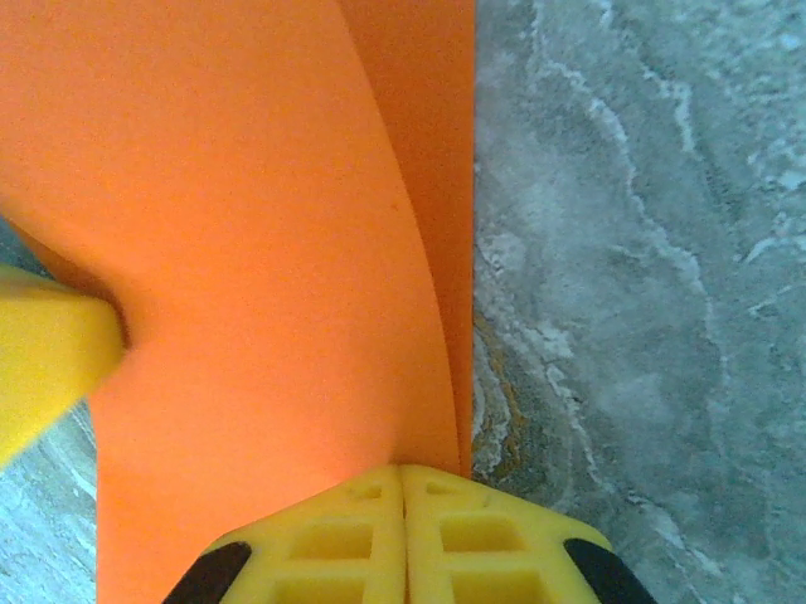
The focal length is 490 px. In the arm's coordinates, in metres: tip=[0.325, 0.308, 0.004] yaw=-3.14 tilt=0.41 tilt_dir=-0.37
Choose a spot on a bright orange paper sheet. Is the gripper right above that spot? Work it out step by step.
Bright orange paper sheet: at (203, 162)
Where the gripper would land: (410, 488)
Gap right in the picture ≈ -0.037 m
Gap up in the picture ≈ 0.061 m
Picture right, in the arm's axes = (cos(yaw), sin(yaw)) = (cos(-3.14), sin(-3.14)) = (-1.000, -0.002)
Picture up, in the arm's axes = (-sin(yaw), cos(yaw)) = (0.002, -1.000)
Move = gap right × picture right + gap up × picture up = -0.037 × (-1.000, -0.002) + 0.061 × (0.002, -1.000) = (0.037, -0.061) m
Goal = tip + move = (0.325, 0.308) + (0.037, -0.061) = (0.362, 0.247) m
Distance to move = √(0.037² + (-0.061)²) = 0.071 m
Lined up (within 0.02 m)? 0.071 ≥ 0.02, so no
